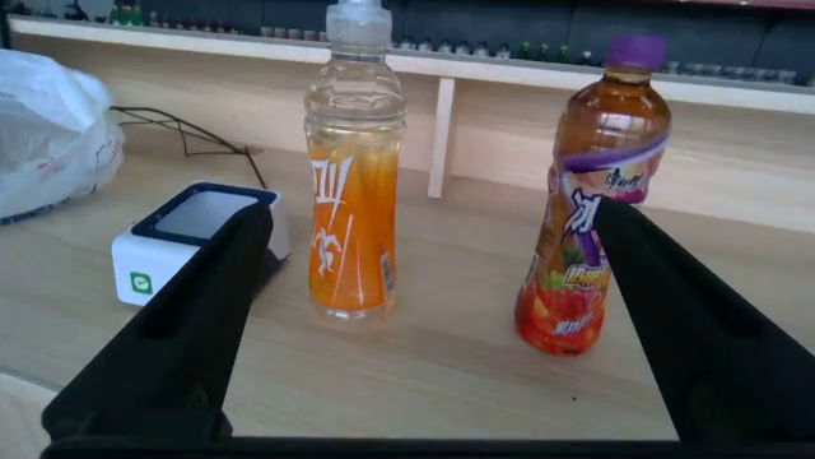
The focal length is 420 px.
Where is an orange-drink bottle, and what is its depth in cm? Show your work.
Position in the image: (347, 204)
Opposite edges: (310, 159), (399, 159)
Size in the image = 399 - 310 = 89 px
True size ≈ 5.9 cm
Distance from the camera = focal length · true size / size in the image = 420 · 5.9 / 89 = 27.8 cm
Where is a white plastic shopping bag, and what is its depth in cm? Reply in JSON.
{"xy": [51, 129], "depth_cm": 57.8}
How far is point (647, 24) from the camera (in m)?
1.66
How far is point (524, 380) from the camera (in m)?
0.30
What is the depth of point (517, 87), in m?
0.58
